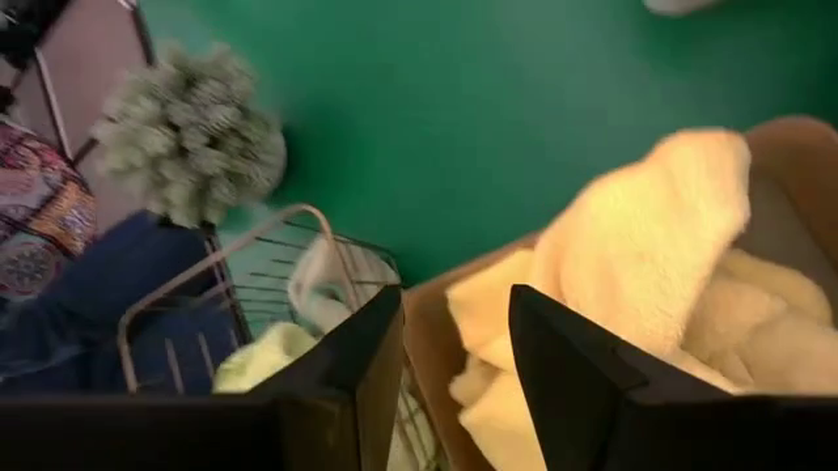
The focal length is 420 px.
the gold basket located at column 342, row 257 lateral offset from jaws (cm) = left by 6.5
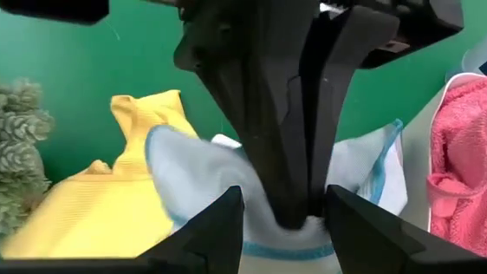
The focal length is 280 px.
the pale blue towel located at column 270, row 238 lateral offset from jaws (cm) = left by 0.5
